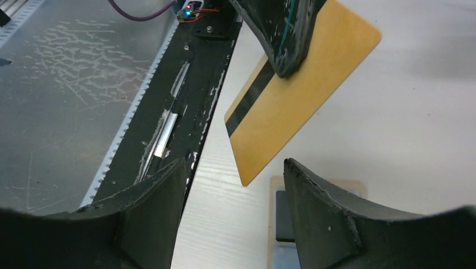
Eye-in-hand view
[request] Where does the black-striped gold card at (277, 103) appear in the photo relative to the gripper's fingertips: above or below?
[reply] above
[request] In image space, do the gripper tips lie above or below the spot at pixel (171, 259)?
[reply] above
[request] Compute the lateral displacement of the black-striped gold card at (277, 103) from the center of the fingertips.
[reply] right 0.019 meters
